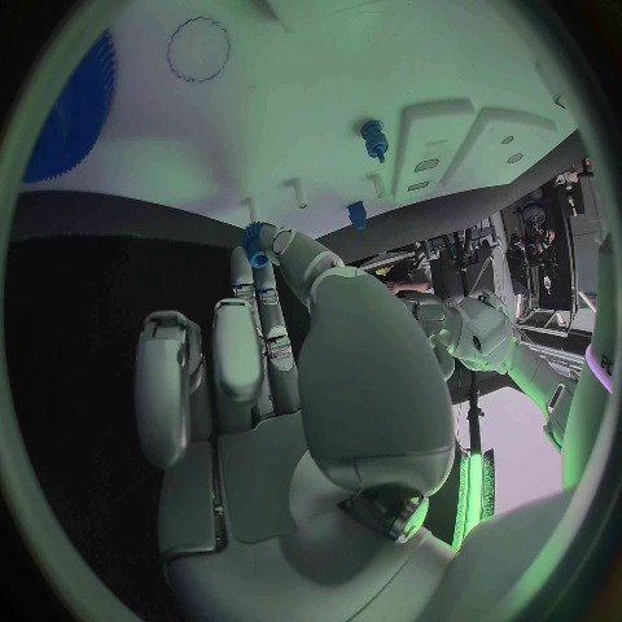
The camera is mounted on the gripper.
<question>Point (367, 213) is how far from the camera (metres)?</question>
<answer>0.223</answer>
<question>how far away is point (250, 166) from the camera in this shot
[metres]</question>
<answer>0.098</answer>
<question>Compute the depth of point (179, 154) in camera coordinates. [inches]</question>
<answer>2.6</answer>
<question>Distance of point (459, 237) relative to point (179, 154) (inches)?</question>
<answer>36.9</answer>
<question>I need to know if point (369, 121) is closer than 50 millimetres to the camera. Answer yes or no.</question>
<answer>No.</answer>
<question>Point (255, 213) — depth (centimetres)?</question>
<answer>13.0</answer>
